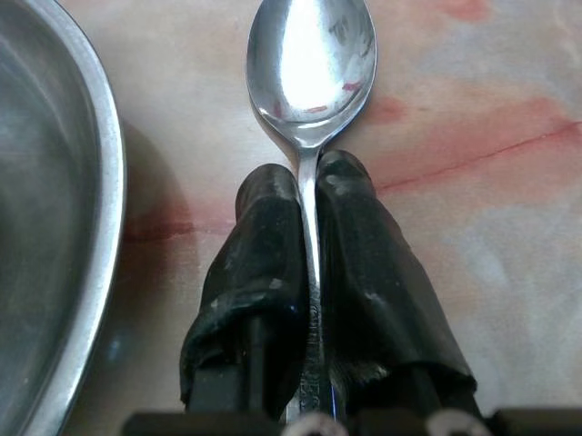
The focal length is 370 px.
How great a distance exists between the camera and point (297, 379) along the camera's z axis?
0.07 meters

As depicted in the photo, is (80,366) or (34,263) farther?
(34,263)

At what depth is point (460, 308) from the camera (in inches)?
3.56

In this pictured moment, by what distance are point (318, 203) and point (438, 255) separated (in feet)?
0.12

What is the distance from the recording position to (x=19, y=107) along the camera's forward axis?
9.8 cm

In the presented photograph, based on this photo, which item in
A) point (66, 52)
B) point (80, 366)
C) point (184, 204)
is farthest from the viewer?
point (184, 204)

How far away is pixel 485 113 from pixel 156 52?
0.11 meters

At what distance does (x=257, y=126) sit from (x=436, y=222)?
0.06m

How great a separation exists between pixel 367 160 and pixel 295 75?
0.03 metres

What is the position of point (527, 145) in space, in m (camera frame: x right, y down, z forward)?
(0.071, -0.020, 0.107)

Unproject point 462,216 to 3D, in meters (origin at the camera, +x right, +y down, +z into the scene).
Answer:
(0.048, 0.001, 0.100)

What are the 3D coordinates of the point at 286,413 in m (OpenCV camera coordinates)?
(0.000, 0.038, 0.070)

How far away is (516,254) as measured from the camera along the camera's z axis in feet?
0.31

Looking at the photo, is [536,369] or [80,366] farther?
[536,369]

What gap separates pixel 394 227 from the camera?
0.222 ft

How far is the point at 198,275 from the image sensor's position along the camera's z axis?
9.3cm

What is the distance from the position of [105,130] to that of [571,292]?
0.371ft

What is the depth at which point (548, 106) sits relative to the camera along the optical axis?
0.11 metres

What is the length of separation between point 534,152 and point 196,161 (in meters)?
0.10

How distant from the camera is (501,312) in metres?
0.09

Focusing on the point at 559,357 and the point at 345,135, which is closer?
the point at 559,357

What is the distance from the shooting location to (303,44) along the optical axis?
0.11 metres

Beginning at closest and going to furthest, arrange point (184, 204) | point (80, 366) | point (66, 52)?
1. point (80, 366)
2. point (66, 52)
3. point (184, 204)
